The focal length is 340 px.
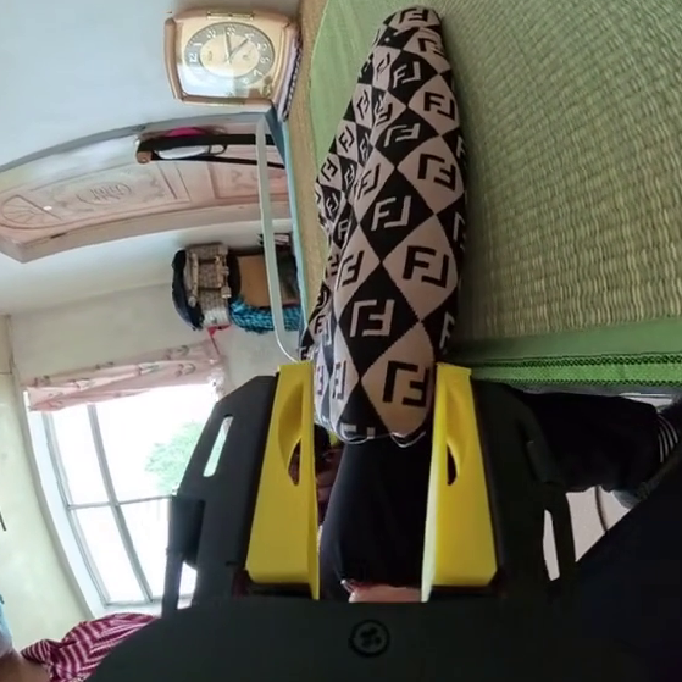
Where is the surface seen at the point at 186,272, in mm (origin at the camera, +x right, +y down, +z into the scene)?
(-1096, -491, 2269)

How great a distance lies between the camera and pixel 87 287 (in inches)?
101.64

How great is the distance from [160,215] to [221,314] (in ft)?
2.774

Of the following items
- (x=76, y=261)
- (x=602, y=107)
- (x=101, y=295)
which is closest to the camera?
(x=602, y=107)

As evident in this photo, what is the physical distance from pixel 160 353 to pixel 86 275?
97.1cm

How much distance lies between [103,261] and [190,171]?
1234 mm

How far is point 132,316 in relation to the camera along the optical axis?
289.2 cm

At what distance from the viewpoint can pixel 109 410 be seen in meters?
2.977

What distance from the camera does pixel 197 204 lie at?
2016mm

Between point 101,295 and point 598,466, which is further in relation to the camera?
point 101,295

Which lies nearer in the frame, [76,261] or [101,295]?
[76,261]

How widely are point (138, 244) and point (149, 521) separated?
2796 mm

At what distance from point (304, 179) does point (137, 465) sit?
3353mm

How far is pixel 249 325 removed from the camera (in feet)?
9.520

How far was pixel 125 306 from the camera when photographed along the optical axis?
2.874 metres

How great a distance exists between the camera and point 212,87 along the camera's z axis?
3.127 feet

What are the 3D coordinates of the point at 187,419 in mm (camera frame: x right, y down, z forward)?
(-1518, 734, 3106)

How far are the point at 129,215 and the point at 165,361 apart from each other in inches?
55.60

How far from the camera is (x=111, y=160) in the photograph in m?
1.255

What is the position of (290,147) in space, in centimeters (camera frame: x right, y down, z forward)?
(-17.9, -65.7, 105.8)

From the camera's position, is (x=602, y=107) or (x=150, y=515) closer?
(x=602, y=107)

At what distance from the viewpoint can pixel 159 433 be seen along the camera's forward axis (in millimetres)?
3060

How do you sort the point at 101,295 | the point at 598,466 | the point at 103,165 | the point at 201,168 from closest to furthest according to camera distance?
the point at 598,466 → the point at 103,165 → the point at 201,168 → the point at 101,295
